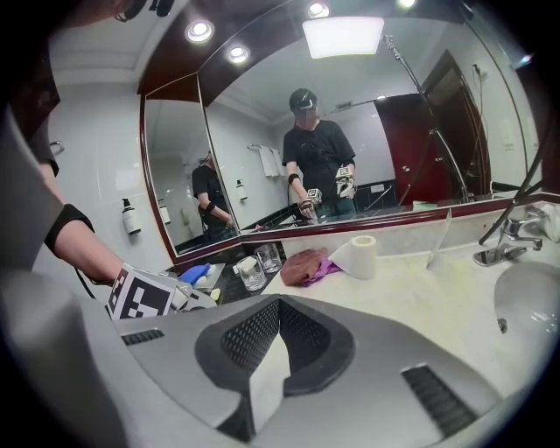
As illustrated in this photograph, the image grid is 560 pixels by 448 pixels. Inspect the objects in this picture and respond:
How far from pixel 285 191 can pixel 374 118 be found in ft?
6.39

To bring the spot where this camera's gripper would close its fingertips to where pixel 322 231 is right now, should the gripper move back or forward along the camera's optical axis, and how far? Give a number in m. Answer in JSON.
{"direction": "forward", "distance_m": 0.322}

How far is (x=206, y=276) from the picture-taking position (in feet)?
1.60

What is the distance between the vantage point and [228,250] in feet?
2.08

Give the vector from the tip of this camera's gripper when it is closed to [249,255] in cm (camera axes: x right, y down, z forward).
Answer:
(-15.6, 8.9, 54.1)

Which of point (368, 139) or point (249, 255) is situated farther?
point (368, 139)

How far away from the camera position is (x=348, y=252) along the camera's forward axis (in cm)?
34.2

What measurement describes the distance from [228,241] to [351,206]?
3.004ft

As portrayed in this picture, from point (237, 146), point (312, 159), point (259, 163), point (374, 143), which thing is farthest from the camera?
point (374, 143)

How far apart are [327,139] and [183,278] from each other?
120.9 centimetres

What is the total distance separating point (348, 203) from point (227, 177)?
38.46 inches

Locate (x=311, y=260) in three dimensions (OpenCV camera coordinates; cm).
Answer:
(9.1, 10.4, 40.1)

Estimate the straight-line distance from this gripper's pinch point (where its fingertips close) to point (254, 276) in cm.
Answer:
33.1

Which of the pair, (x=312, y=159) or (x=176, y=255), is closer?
(x=176, y=255)

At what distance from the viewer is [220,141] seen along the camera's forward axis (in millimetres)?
918

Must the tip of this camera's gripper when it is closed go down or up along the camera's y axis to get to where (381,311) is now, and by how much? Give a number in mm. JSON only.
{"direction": "down", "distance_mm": 120}

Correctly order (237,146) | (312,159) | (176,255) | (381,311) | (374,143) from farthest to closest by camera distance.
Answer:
(374,143), (237,146), (312,159), (176,255), (381,311)

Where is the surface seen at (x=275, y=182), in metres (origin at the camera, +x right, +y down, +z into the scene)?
(-0.084, -0.549, 1.565)

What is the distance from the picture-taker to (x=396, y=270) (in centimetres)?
28.6

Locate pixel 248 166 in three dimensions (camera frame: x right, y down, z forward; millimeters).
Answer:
(-321, -587, 1189)

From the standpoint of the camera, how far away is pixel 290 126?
1581 mm

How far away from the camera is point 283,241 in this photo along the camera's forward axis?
52.0cm

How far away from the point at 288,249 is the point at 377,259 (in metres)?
0.32

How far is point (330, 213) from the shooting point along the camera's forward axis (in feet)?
3.40

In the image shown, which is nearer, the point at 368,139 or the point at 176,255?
the point at 176,255

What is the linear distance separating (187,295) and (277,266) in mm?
362

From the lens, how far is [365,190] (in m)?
2.14
